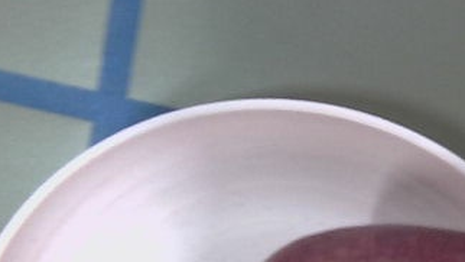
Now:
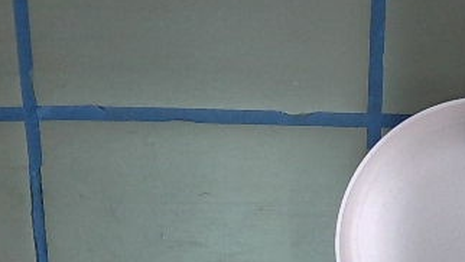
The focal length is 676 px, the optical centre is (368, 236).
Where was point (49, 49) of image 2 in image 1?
out of view
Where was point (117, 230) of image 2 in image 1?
out of view
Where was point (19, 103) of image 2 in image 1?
out of view
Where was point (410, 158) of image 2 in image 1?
[167, 205]
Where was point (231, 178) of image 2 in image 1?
out of view
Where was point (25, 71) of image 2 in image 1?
out of view
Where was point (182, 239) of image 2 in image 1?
out of view
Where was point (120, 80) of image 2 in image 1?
out of view
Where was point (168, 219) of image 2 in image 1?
out of view
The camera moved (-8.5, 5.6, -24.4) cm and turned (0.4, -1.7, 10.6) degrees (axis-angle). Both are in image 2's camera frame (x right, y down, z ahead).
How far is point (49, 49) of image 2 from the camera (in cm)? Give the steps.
Match in image 1: out of view, so can't triangulate
Estimated depth ≈ 45.5 cm
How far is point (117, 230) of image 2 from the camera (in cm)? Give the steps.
Match in image 1: out of view, so can't triangulate
Estimated depth ≈ 48.2 cm
